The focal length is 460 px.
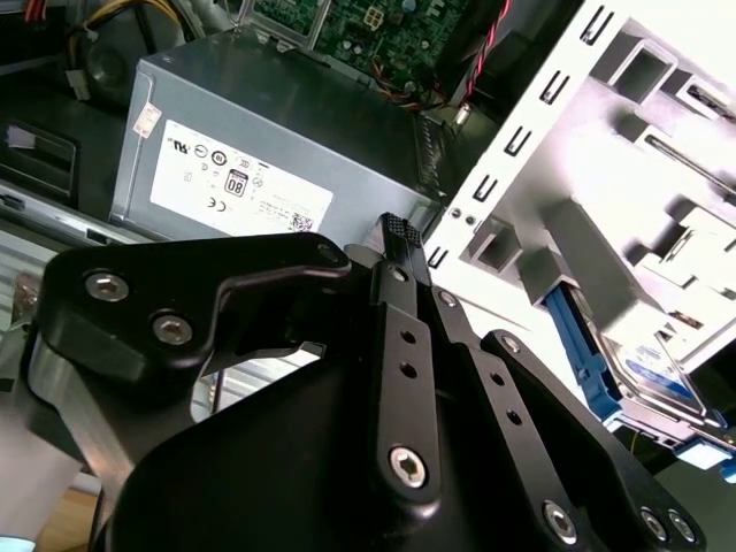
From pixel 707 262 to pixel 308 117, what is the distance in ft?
1.161

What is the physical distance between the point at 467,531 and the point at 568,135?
0.333 metres

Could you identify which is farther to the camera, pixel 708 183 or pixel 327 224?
pixel 708 183

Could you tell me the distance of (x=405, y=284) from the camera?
0.122 meters

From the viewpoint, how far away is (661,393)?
0.296 meters

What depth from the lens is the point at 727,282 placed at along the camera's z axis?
40.4cm

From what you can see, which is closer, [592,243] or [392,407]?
[392,407]

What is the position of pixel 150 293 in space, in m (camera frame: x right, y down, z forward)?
(-0.036, 0.003, 0.076)

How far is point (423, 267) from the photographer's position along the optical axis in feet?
0.469

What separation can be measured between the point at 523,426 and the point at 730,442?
1.020ft

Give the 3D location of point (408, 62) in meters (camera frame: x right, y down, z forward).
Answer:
(0.028, -0.140, 0.300)

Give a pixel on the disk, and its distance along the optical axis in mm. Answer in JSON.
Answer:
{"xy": [652, 370], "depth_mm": 316}

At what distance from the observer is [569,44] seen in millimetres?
153

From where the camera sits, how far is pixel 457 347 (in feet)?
0.336

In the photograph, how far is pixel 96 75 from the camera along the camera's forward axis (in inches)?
12.72

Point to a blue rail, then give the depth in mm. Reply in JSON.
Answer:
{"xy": [572, 334], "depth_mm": 327}

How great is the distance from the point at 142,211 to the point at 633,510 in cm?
21.8

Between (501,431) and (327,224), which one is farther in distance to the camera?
(327,224)

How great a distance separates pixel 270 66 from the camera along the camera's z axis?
249 mm
